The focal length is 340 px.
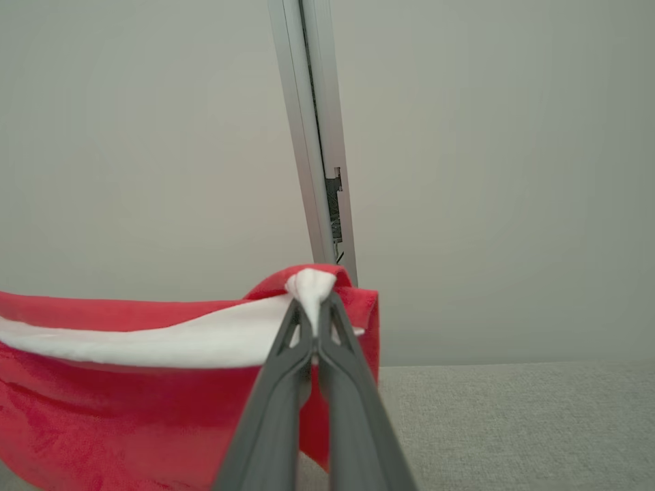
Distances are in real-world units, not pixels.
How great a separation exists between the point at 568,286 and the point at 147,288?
2.429ft

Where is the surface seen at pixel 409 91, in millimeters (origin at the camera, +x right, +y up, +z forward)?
(109, 204, 467)

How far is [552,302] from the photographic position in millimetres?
539

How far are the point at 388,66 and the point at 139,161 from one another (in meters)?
0.416

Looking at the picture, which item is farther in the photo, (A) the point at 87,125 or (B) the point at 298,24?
(A) the point at 87,125

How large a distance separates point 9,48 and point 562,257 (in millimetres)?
930

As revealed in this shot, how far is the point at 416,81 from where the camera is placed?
46.2 cm

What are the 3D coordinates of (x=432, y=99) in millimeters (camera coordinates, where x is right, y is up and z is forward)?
(139, 192, 466)

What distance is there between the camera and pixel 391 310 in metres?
0.589

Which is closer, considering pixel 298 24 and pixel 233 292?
pixel 298 24

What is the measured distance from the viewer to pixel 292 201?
0.540m

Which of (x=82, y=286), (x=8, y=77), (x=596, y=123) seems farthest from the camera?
(x=82, y=286)

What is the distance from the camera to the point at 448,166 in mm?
493

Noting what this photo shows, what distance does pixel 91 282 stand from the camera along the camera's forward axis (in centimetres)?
66.5

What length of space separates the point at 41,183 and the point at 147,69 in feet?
1.043

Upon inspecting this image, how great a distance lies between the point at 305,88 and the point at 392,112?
125 millimetres

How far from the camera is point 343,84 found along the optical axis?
0.475 metres

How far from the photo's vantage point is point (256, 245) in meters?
0.576

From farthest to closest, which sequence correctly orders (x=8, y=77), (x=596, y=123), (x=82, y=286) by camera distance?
(x=82, y=286) > (x=8, y=77) > (x=596, y=123)

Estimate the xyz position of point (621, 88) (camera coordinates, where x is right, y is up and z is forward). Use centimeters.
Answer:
(36.0, 19.3, 42.8)

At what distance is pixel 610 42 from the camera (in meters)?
0.414

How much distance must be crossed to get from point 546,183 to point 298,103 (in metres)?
0.362

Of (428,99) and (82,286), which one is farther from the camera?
(82,286)
